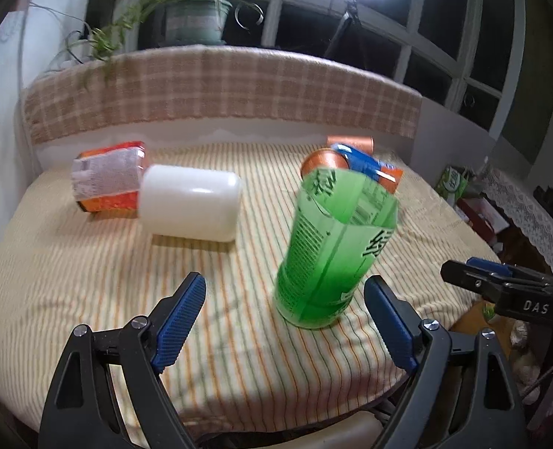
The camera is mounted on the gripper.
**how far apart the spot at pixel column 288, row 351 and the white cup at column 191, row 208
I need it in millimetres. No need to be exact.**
146 millimetres

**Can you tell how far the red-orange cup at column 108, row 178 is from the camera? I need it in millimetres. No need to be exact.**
198 millimetres

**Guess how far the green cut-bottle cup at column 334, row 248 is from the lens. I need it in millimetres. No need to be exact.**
115 millimetres

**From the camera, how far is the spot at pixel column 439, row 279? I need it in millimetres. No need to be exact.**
233 millimetres

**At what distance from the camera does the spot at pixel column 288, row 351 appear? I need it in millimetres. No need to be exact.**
161 millimetres

